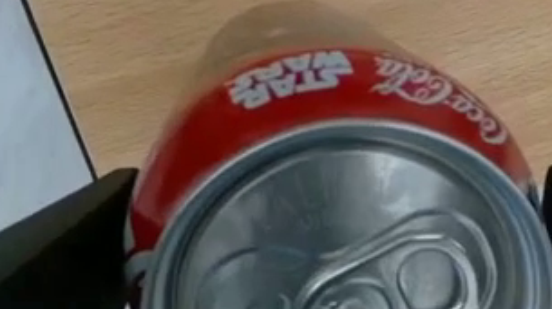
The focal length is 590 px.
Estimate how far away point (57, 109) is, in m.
0.23
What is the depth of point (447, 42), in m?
0.19
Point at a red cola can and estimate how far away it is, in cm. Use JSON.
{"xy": [339, 266], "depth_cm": 8.3}
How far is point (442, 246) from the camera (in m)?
0.08
